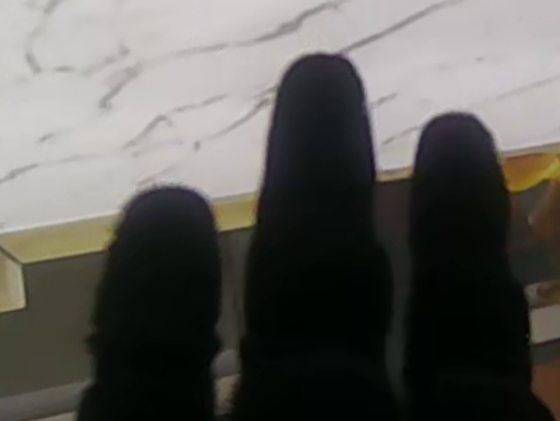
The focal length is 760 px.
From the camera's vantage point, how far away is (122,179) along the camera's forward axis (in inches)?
12.72

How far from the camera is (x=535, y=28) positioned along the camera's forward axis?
0.205m

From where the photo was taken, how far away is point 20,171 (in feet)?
0.978

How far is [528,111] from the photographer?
0.287 meters

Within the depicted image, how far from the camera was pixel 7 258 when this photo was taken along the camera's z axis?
2.013 ft

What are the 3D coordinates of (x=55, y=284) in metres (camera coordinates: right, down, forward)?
(-0.153, 0.050, 0.626)

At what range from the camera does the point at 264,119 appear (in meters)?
0.266

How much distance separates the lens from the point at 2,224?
377 mm

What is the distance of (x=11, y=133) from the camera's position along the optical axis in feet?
0.837

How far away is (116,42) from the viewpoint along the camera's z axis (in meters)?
0.195

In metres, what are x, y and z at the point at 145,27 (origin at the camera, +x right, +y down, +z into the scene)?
(-0.029, -0.042, 0.187)

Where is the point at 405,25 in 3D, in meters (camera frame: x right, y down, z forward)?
(0.032, -0.048, 0.197)
